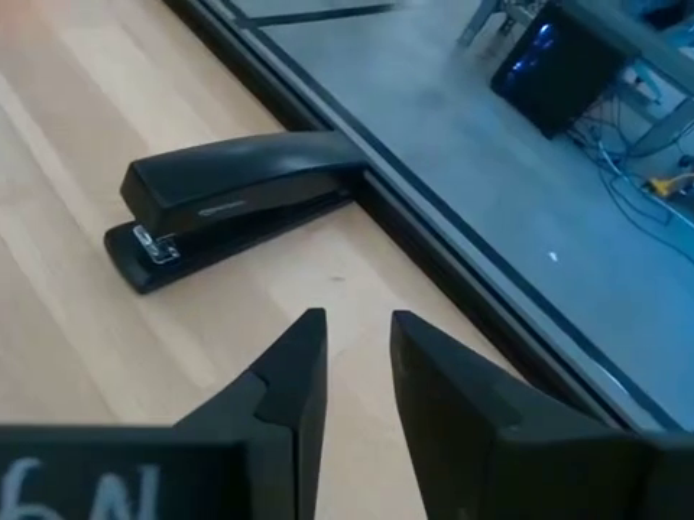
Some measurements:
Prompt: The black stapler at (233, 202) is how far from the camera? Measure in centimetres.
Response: I'd say 21.5 cm.

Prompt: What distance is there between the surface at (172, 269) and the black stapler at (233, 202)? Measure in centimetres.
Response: Best guess: 4.4 cm.

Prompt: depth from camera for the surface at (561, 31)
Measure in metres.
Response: Maybe 2.399 m.

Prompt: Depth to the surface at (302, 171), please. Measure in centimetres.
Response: Looks like 24.6 cm.

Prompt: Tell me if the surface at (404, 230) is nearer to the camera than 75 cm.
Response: Yep.

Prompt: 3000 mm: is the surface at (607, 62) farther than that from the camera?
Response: Nope.

